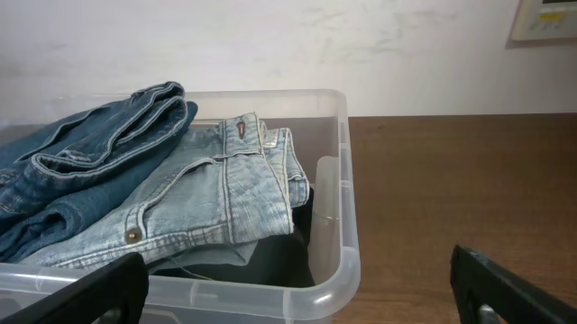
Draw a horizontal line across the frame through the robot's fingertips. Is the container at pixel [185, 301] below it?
yes

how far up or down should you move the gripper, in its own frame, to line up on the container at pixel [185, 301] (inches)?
1.5 down

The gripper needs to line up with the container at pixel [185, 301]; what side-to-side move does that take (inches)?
1.8 to the left

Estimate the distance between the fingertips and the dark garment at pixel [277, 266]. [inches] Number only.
5.9

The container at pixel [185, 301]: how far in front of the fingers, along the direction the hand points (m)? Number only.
0.019

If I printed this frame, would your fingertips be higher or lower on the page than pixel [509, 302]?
higher

